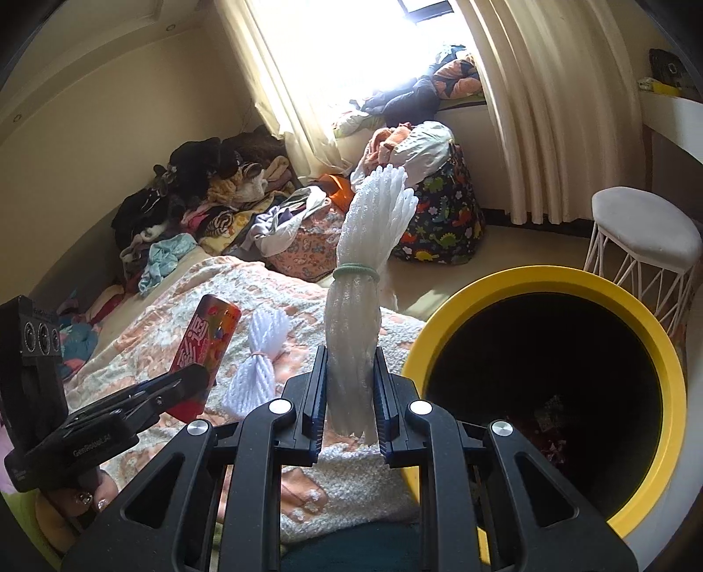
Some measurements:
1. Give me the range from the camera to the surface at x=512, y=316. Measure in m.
~0.239 m
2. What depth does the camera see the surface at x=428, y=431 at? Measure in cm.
~7.0 cm
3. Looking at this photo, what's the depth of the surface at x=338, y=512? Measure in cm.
~17.5 cm
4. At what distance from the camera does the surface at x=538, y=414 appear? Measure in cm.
~28.5 cm
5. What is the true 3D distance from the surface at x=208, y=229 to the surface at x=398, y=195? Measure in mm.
~1724 mm
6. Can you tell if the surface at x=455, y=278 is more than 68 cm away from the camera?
yes
